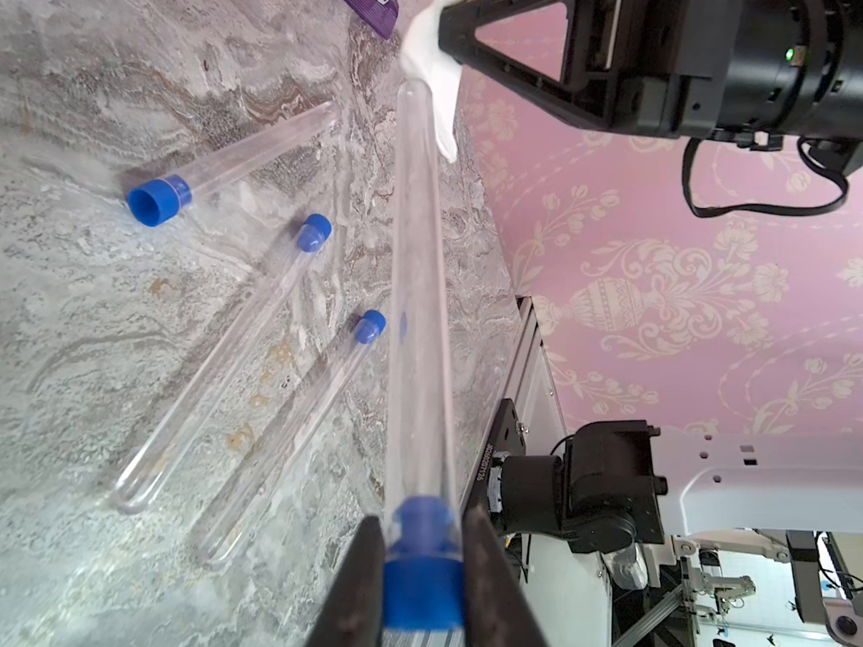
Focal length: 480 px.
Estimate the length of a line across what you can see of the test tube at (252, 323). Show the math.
Physical size ≈ 15.6 cm
Opposite edges: (120, 510), (326, 219)
Size in pixels = sqrt((326 - 120)^2 + (510 - 219)^2) = 357 px
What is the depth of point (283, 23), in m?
0.294
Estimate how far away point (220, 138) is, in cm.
23.6
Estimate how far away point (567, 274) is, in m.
0.701
